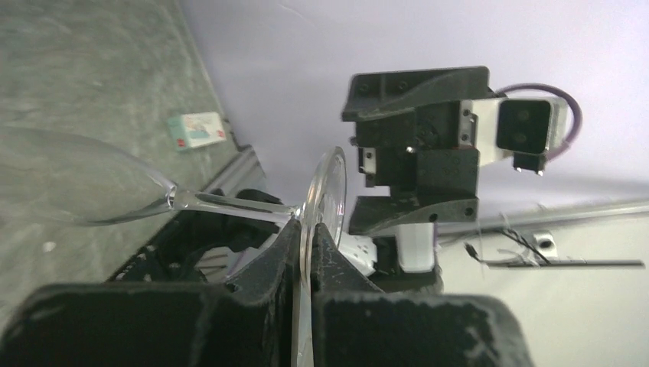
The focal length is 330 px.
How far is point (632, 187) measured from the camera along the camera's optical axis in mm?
670

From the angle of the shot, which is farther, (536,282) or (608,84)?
(536,282)

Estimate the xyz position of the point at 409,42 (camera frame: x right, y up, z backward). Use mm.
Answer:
(164, 272, -623)

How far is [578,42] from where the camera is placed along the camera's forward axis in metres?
0.578

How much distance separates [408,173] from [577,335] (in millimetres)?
1227

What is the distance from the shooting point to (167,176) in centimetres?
52.3

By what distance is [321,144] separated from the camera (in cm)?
75.6

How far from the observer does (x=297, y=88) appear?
2.314 ft

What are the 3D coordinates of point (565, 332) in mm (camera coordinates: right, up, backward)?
(811, -492, -1095)

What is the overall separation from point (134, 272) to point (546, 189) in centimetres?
78.4

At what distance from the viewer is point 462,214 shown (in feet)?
0.883

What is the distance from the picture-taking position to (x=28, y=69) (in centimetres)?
35.3

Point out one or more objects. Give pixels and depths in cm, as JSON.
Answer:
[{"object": "small box", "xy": [197, 128], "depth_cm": 56.4}]

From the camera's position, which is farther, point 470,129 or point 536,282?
point 536,282

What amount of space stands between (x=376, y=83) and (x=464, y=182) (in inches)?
4.33

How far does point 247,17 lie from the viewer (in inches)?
25.79

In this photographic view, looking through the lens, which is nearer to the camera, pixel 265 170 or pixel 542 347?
pixel 265 170

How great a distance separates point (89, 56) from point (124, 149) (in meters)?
0.126
